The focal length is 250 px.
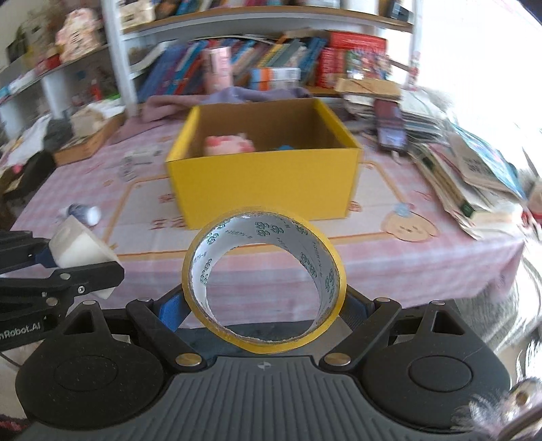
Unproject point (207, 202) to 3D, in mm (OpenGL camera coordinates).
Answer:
(-73, 31, -328)

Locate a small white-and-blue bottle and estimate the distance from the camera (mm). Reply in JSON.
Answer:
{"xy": [83, 213], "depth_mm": 361}

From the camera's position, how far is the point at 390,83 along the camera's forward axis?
1.896 ft

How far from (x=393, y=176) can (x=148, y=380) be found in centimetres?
50.7

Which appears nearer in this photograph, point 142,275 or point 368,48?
point 142,275

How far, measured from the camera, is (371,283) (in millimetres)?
339

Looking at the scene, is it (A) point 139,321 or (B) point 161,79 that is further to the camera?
(B) point 161,79

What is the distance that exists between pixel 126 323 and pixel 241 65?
83.4 centimetres

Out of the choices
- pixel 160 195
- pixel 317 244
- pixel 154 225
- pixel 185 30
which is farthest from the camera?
pixel 185 30

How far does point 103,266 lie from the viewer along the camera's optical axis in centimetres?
13.0

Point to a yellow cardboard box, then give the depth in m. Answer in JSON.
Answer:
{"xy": [268, 180], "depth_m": 0.309}

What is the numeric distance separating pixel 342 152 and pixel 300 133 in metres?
0.216

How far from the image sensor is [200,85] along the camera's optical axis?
736mm

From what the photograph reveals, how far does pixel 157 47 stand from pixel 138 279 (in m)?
0.713

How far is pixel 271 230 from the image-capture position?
0.140m

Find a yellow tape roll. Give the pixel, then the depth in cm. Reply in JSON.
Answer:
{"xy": [265, 282], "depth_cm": 32.6}

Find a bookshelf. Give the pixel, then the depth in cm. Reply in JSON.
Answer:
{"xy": [237, 57], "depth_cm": 67.6}

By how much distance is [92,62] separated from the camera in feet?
2.496

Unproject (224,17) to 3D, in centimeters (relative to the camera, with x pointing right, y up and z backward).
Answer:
(-12.3, 66.4, -59.7)

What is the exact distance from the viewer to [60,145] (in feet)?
2.130

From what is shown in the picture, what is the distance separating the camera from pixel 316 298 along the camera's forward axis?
1.199 ft
